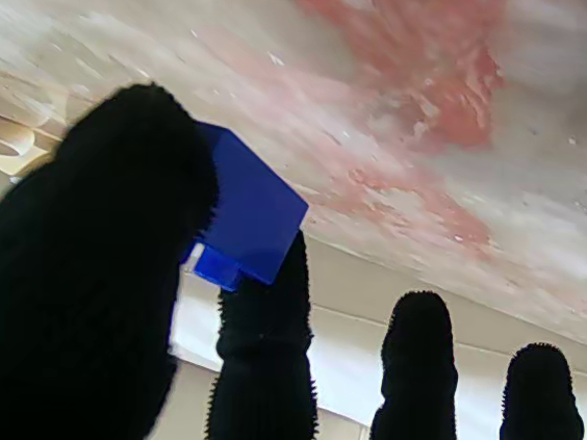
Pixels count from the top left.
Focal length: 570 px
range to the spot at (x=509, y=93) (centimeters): 16.0
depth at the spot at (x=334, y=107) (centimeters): 23.4
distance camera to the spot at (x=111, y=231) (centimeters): 7.0
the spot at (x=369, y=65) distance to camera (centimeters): 18.9
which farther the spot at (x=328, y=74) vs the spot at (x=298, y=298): spot at (x=328, y=74)
